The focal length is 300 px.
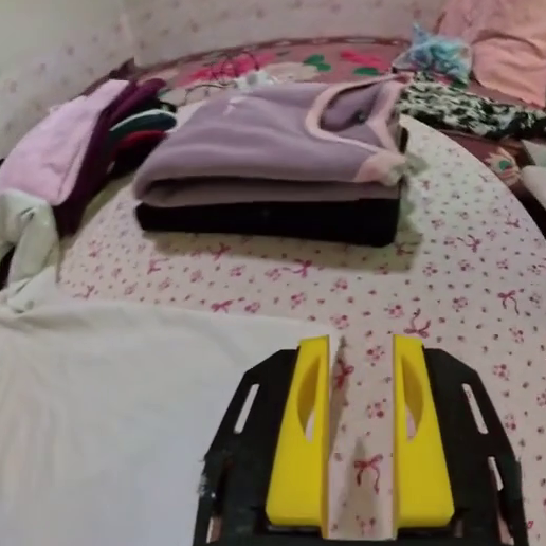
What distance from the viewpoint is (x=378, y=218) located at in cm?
32.7

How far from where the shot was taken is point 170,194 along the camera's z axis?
39.7 centimetres

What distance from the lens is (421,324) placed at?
0.270 meters

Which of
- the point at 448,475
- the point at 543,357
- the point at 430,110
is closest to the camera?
the point at 448,475

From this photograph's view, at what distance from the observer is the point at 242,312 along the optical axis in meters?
0.328

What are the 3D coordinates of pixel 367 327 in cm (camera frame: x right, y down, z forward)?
(9.4, 5.3, 28.3)

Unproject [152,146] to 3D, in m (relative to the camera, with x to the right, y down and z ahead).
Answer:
(-0.267, -0.276, 0.622)

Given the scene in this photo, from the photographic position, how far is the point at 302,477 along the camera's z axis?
0.194ft

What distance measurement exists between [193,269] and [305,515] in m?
0.361

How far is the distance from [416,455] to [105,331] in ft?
1.316

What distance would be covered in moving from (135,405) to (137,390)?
17 mm

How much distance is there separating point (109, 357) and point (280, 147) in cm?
30.7

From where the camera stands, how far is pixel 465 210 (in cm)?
36.4

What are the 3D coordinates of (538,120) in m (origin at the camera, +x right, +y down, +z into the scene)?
(0.722, -0.520, 0.604)

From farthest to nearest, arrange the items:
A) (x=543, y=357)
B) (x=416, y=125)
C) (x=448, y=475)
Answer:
(x=416, y=125) → (x=543, y=357) → (x=448, y=475)

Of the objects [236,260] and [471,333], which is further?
[236,260]

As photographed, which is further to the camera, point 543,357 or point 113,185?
point 113,185

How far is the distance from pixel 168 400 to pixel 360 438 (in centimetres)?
19.4

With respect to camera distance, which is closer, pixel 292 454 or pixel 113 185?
pixel 292 454

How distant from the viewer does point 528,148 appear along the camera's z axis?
41.0cm

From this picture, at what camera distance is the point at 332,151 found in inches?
11.79

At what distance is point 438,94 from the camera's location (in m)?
0.787

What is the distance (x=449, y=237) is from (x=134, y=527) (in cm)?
48.1
